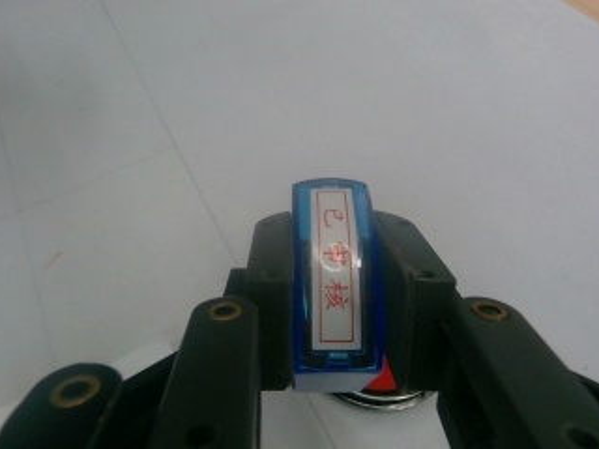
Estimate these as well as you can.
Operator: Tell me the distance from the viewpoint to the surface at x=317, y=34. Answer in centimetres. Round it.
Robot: 29
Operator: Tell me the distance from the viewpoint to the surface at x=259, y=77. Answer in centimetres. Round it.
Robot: 27
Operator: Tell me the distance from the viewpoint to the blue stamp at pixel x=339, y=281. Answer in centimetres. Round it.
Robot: 9
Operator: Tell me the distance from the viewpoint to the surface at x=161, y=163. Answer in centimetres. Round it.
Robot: 23
